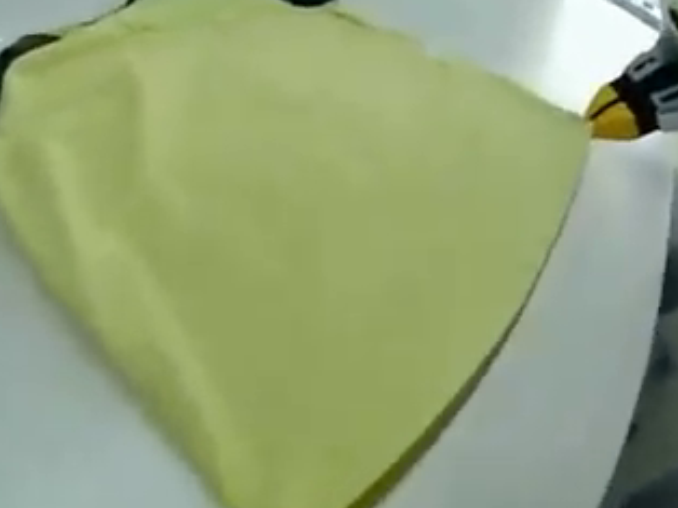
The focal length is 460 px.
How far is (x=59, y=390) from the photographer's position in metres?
0.127

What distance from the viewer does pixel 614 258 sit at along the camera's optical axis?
0.746ft

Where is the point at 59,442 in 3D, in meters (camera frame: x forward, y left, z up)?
(0.115, 0.088, -0.056)

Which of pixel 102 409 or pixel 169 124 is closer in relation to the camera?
pixel 102 409

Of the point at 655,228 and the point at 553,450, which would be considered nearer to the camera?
the point at 553,450

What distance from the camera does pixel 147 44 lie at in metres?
0.281

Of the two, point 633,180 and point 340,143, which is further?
point 633,180

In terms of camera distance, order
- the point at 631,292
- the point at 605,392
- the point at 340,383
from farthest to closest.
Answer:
the point at 631,292, the point at 605,392, the point at 340,383

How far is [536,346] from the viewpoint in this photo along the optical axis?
17.5 centimetres

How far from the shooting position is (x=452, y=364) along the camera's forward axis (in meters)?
0.160

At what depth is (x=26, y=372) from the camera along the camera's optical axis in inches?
5.04

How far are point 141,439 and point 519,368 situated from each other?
13.9cm

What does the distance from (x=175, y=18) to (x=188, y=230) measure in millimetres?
246

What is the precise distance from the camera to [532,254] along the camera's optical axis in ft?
0.691

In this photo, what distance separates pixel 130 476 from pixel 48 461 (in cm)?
2.9

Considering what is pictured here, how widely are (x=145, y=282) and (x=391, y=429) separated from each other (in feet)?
0.325

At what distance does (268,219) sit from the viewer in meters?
0.182

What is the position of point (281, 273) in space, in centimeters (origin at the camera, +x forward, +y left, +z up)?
(16.5, 2.1, -0.7)

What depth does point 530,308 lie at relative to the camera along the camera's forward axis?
0.188 meters

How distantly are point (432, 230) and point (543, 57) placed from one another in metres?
0.369

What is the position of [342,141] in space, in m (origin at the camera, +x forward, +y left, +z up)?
(0.235, -0.002, 0.059)

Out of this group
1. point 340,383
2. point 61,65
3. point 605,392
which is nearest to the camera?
point 340,383

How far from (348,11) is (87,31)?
0.745ft
